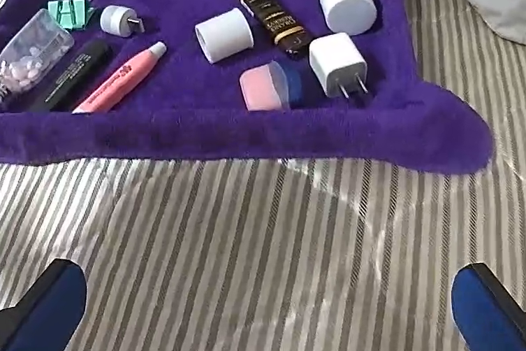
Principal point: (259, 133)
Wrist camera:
[request] Taking the camera as the origin, where is the white cylinder? Express it as x, y, z in cm along x right, y forward, z up.
[reply] (-3.1, 27.4, 6.8)
[request] xyz of the white charger plug relative to the camera, in cm, axes x right, y forward, z up.
[reply] (4.0, 24.7, 4.3)
[request] What are the coordinates, in cm, of the dark brown bottle in a camera-centered frame with axes x right, y forward, z up?
[reply] (0.4, 29.7, 8.7)
[request] Estimate where the pink-capped jar is relative to the camera in 3D, returning x, y, z in cm with axes x right, y forward, z up.
[reply] (-0.1, 25.1, 3.1)
